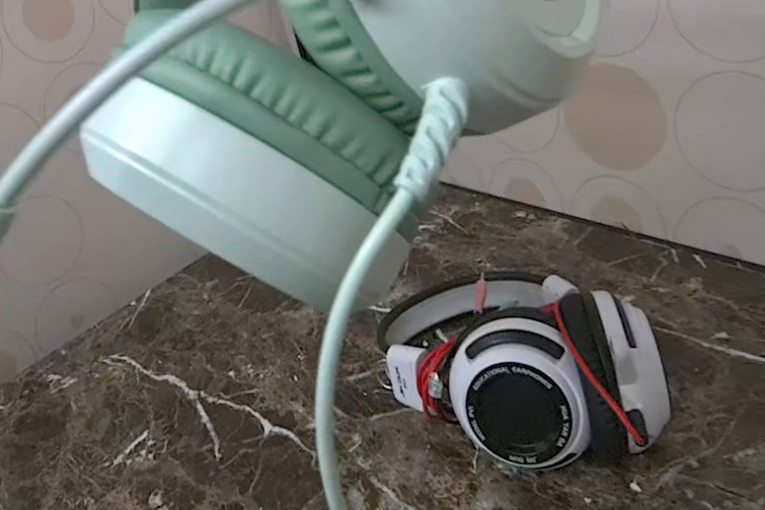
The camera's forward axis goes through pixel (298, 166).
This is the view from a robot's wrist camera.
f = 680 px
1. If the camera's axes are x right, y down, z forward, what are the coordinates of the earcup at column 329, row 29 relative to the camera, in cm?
(0.6, -3.0, 15.6)
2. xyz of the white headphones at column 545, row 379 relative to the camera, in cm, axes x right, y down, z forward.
(15.1, 12.3, 42.7)
